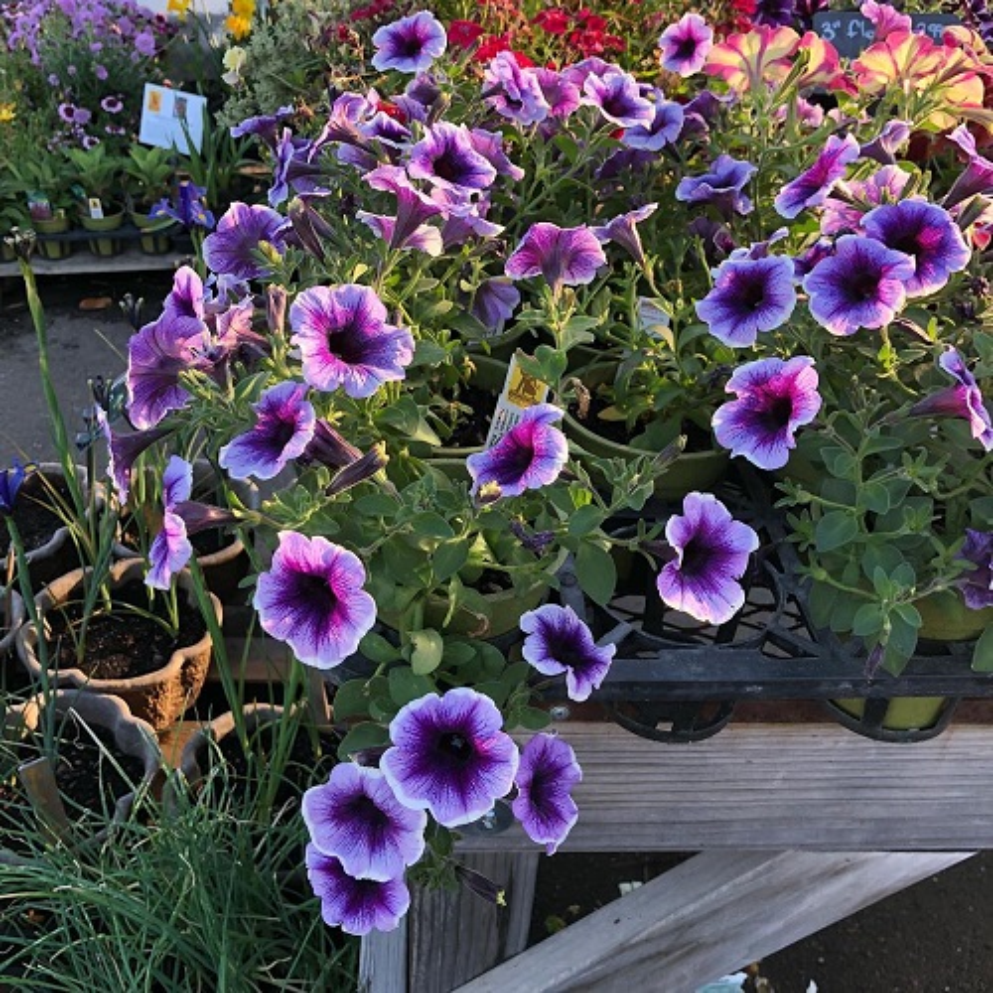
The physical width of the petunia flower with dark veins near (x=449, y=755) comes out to 0.066 meters.
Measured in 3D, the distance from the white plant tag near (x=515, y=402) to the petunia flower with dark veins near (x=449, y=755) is 0.240 meters.
